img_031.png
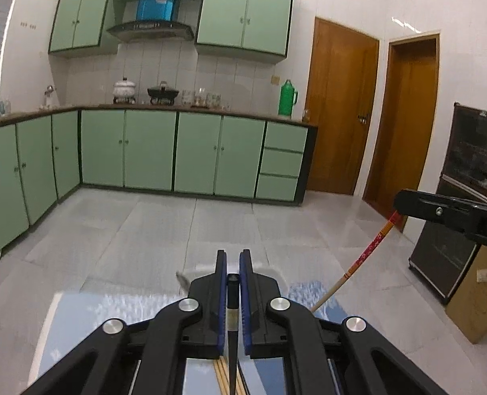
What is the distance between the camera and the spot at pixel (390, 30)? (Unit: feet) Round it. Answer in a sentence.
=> The spot at pixel (390, 30) lies at roughly 7 feet from the camera.
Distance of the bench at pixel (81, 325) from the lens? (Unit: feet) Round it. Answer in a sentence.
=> Measured from the camera, the bench at pixel (81, 325) is 1 foot away.
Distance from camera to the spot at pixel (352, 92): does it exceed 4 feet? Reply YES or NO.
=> YES.
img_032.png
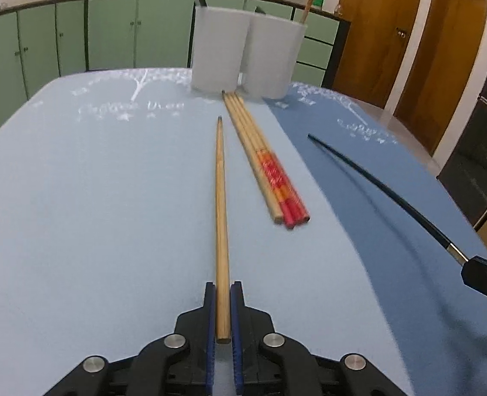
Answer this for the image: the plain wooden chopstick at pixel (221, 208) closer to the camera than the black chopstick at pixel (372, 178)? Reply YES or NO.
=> YES.
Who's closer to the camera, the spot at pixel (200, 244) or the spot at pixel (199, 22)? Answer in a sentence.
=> Of the spot at pixel (200, 244) and the spot at pixel (199, 22), the one in front from the camera's view is the spot at pixel (200, 244).
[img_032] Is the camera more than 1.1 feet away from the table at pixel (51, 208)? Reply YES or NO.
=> NO.
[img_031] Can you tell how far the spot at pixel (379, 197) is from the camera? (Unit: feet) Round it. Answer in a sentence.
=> The spot at pixel (379, 197) lies at roughly 9 feet from the camera.
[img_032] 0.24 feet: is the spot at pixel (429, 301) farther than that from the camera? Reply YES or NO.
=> YES.
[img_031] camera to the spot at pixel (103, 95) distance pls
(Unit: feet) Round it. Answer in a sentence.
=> Looking through the camera, the spot at pixel (103, 95) is about 7 feet away.
